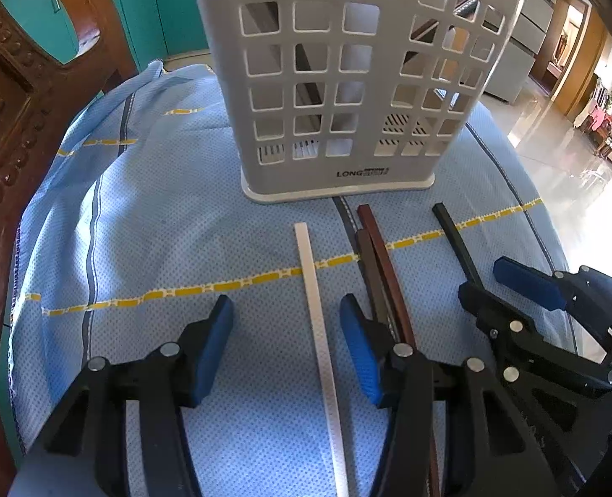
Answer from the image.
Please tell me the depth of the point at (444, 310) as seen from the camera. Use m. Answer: Depth: 0.126 metres.
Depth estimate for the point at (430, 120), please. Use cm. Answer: I'd say 10.9 centimetres.
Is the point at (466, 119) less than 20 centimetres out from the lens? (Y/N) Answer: Y
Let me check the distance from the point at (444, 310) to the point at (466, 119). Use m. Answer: I get 0.106 metres.
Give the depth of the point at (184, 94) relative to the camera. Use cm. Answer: It's roughly 18.3 centimetres from the lens.
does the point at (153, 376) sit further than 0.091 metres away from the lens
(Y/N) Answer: N
